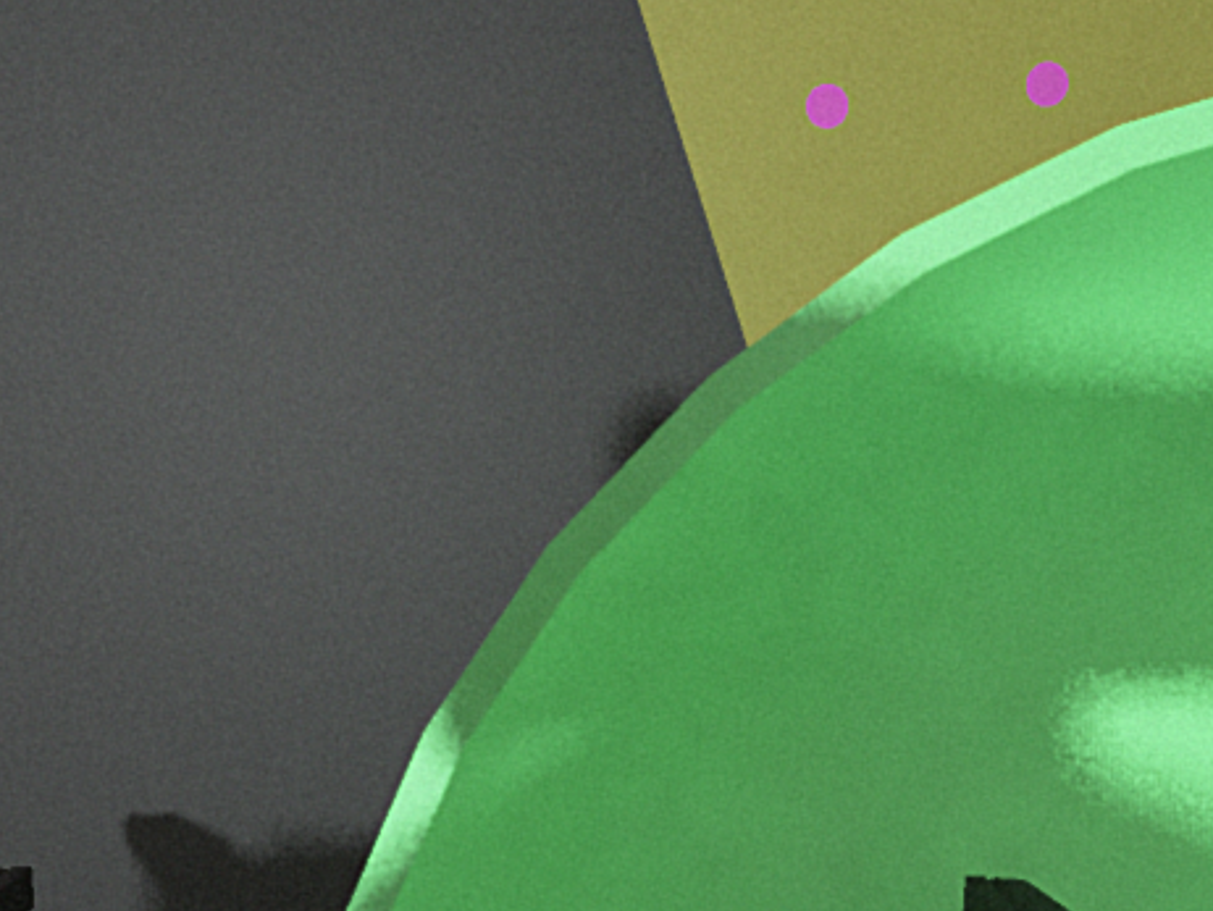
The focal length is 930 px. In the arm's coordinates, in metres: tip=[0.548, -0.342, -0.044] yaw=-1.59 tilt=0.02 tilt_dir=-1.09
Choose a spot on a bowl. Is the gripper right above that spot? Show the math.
Bowl: at (933, 673)
Spot straight below the gripper: (510, 810)
Error right in the image ≈ 0.052 m
Error up in the image ≈ 0.019 m
Image right, in the arm's axes = (cos(yaw), sin(yaw)) = (cos(-1.59), sin(-1.59)) = (-0.019, -1.000)
Image up, in the arm's axes = (-sin(yaw), cos(yaw)) = (1.000, -0.019)
Move = error right × image right + error up × image up = 0.052 × (-0.019, -1.000) + 0.019 × (1.000, -0.019) = (0.018, -0.052) m
Target = tip + move = (0.548, -0.342) + (0.018, -0.052) = (0.566, -0.394) m
Length of the move = √(0.018² + (-0.052)²) = 0.055 m
Lined up (within 0.02 m)? 0.055 ≥ 0.02, so no
